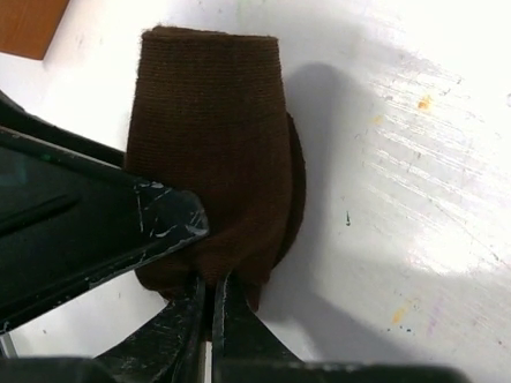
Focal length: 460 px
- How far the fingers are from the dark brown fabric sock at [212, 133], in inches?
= 2.0
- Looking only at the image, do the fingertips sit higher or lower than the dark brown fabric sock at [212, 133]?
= lower
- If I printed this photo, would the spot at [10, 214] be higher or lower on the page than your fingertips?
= higher
